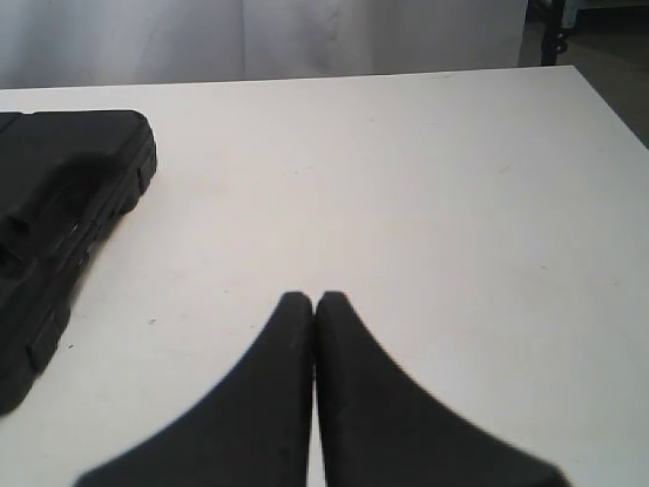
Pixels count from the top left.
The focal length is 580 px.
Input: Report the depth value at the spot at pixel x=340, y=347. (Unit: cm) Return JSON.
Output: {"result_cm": 9.3}
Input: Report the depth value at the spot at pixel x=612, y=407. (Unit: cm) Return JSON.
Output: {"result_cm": 31.6}
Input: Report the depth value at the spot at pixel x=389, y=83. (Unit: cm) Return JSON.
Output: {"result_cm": 64.3}
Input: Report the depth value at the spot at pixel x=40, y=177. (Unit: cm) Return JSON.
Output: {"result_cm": 41.1}
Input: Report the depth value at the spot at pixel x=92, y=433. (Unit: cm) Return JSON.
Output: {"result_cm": 31.1}
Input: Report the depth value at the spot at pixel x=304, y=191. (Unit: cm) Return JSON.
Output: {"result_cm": 48.0}
